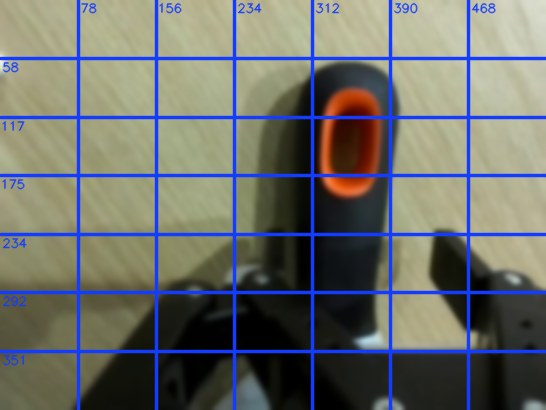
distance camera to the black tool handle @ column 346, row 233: 160mm
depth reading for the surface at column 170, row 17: 160mm
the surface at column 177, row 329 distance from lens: 99mm
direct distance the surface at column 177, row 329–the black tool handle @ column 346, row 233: 82mm
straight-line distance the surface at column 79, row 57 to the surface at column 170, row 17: 39mm
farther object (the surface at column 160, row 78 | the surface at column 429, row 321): the surface at column 429, row 321
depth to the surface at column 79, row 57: 164mm
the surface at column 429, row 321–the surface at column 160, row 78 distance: 168mm
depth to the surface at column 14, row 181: 180mm
